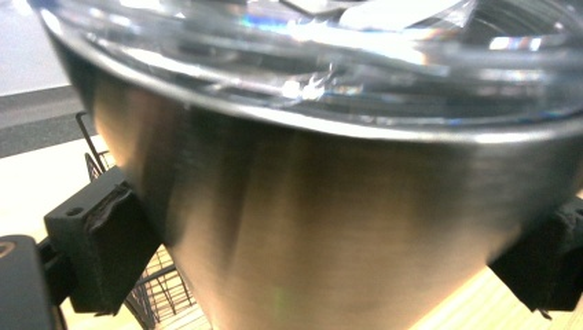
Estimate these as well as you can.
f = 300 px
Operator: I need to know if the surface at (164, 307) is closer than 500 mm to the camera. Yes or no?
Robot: Yes
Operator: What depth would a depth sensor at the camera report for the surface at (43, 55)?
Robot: About 1289 mm.
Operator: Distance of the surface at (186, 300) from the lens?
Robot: 256 mm from the camera.
